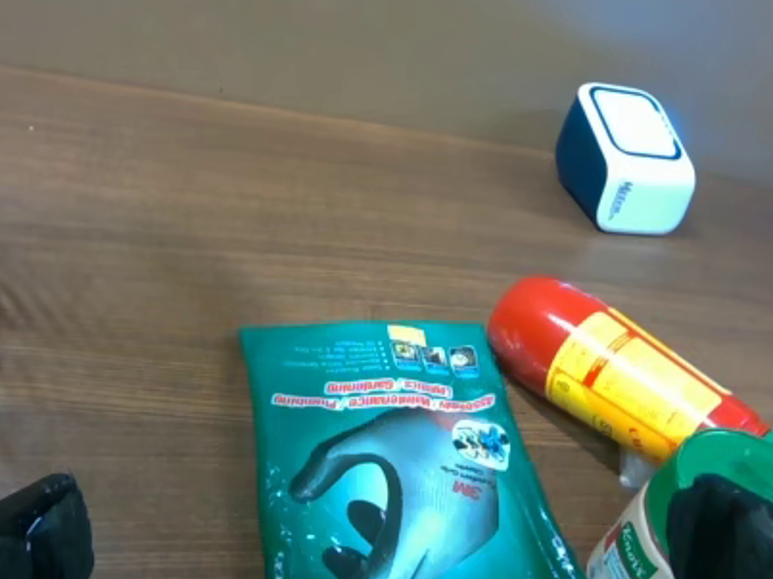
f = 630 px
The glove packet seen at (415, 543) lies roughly 0.16 m from the fingertips.
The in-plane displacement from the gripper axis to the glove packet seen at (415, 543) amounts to 0.01 m right and 0.13 m down.
